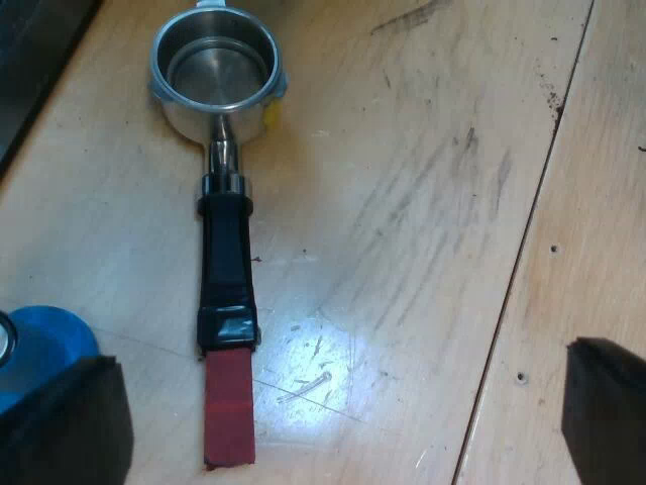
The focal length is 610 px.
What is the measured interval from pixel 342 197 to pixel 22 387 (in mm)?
167

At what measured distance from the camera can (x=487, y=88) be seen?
0.35 meters

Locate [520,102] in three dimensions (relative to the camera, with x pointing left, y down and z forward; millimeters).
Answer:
(-106, -87, 347)

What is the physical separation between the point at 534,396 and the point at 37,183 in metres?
0.26

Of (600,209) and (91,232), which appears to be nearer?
(91,232)

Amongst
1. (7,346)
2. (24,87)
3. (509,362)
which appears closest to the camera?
(7,346)

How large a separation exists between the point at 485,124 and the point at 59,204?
224mm

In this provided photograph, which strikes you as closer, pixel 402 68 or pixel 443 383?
pixel 443 383

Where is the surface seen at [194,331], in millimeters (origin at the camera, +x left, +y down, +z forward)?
(64, 34, 284)

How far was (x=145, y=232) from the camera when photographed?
0.29 metres

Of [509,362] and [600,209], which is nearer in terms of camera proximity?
[509,362]

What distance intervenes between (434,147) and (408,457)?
0.526 ft

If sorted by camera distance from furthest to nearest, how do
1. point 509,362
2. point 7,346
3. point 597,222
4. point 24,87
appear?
point 597,222 > point 509,362 > point 24,87 > point 7,346

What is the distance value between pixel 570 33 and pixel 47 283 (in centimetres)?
31.8

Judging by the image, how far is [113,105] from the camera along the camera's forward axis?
31.0 cm

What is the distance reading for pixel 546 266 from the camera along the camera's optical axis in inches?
12.59

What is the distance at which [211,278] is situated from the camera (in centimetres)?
26.8

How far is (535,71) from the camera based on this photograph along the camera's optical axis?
0.35 metres

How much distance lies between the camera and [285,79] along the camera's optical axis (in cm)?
30.9

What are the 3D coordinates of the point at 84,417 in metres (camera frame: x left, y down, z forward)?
(0.035, 0.023, 0.088)

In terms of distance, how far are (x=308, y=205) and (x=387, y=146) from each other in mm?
56

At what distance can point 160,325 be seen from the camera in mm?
283

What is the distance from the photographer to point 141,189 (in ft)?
0.98
